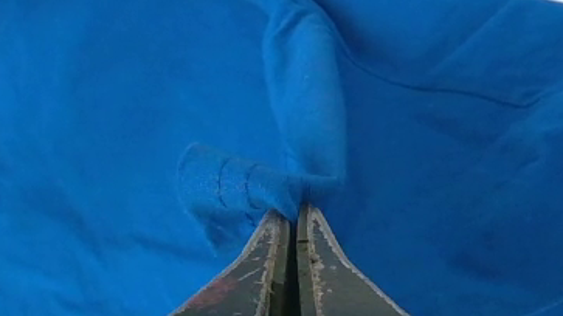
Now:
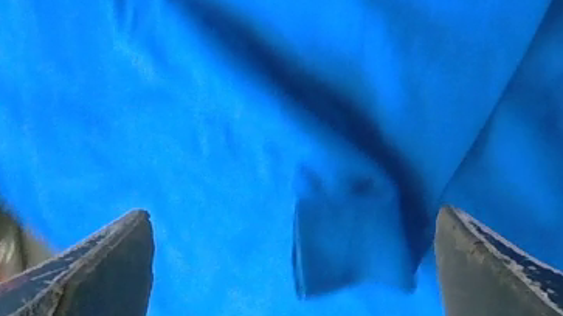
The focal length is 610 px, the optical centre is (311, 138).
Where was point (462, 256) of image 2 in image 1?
on the gripper
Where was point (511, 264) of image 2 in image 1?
on the gripper
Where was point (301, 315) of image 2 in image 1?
out of view
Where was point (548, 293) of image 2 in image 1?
on the gripper
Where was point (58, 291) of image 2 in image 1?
on the gripper
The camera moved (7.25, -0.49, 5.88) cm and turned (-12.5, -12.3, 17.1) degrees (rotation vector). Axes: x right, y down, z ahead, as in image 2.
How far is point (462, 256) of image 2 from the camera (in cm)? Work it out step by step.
In image 1: it moves with the camera, so can't triangulate
Depth ≈ 12.1 cm
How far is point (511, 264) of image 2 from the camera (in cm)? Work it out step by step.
In image 1: it moves with the camera, so can't triangulate
Depth ≈ 10.4 cm
